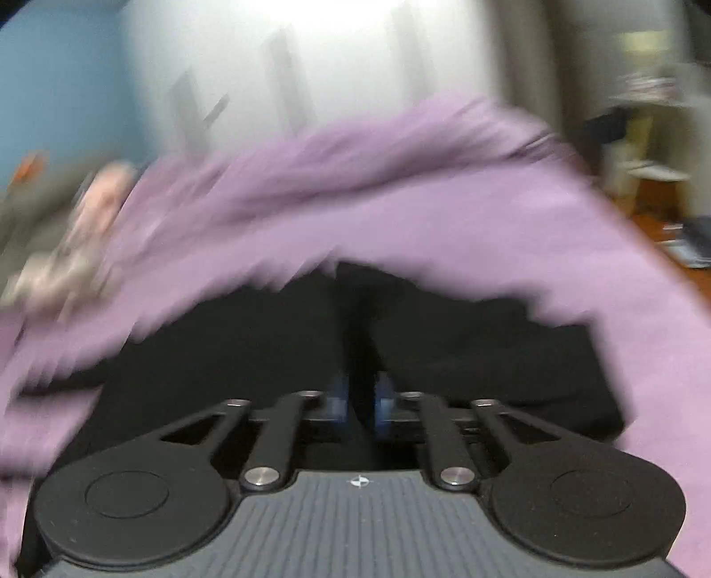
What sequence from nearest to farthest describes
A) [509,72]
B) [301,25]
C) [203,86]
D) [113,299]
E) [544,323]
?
1. [544,323]
2. [113,299]
3. [301,25]
4. [203,86]
5. [509,72]

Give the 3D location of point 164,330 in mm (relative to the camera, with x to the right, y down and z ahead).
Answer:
(-292, 45, 436)

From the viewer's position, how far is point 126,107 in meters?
1.686

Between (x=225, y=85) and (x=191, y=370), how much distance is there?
220.9 centimetres

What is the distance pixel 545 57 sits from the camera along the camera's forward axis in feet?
6.945

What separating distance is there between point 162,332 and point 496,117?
3.059ft

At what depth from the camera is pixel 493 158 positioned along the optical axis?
74.1 centimetres

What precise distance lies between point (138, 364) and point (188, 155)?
2.285 meters

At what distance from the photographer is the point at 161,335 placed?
1.408 ft

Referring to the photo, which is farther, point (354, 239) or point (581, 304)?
point (354, 239)

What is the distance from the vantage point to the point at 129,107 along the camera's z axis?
171.3 centimetres

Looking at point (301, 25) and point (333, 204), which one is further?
point (301, 25)

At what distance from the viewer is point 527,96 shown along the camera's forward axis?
7.831 ft

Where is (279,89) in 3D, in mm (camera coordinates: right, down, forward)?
(-508, -1353, 1765)

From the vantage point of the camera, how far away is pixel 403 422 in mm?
91

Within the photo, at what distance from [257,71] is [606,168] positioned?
2291 mm

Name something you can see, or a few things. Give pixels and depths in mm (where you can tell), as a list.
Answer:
- bed cover (400, 187): 763 mm
- shirt (467, 347)

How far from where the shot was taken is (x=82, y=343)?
504mm
